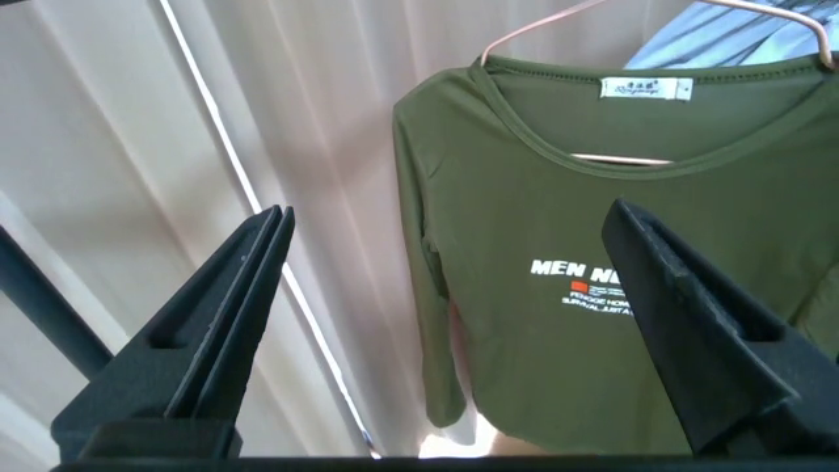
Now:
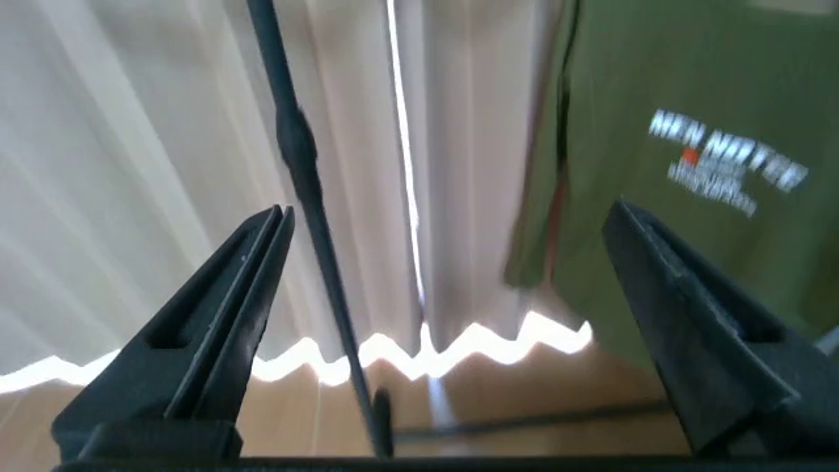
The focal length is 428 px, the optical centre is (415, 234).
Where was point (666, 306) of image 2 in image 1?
on the gripper
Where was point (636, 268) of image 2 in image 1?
on the gripper
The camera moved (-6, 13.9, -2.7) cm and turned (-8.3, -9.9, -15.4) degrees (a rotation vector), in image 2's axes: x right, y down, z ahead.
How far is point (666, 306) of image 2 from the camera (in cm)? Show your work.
Match in image 1: it moves with the camera, so can't triangulate
Depth by eye ≈ 11.4 cm
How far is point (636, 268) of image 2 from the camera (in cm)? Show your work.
Match in image 1: it moves with the camera, so can't triangulate
Depth by eye ≈ 12.5 cm
